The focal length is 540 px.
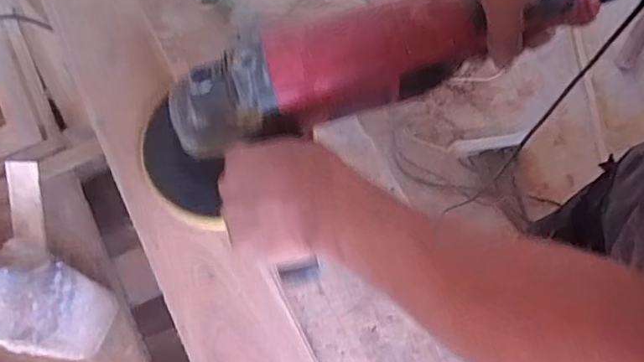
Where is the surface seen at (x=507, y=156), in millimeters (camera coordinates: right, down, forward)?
(509, -66, 1464)

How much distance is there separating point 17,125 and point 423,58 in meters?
0.576

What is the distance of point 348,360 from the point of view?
0.614 metres

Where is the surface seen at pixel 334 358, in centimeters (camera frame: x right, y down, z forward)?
(1.5, 20.8, 61.4)

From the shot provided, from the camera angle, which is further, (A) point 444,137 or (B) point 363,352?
(A) point 444,137

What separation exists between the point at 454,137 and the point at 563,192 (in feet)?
1.099

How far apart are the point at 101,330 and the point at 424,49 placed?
46.4 cm

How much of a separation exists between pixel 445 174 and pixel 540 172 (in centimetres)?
25.4

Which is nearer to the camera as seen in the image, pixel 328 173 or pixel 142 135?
pixel 328 173

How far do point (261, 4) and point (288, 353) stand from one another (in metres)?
1.455

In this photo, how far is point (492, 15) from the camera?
44.8 centimetres

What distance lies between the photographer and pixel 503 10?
17.60 inches

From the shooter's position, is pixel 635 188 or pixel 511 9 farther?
pixel 635 188

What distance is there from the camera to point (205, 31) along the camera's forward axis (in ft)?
5.468

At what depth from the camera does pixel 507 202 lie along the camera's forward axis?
4.687 ft

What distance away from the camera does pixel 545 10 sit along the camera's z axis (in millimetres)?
464

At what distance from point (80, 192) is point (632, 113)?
158.1 centimetres

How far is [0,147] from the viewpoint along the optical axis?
72.7 centimetres

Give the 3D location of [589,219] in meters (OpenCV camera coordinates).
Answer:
(0.311, 0.045, 0.616)

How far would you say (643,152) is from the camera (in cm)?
58.2

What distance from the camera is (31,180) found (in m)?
0.584

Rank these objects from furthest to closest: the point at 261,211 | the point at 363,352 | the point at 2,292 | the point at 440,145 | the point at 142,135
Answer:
the point at 440,145, the point at 363,352, the point at 142,135, the point at 2,292, the point at 261,211

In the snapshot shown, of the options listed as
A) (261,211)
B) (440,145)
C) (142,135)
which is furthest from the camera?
(440,145)
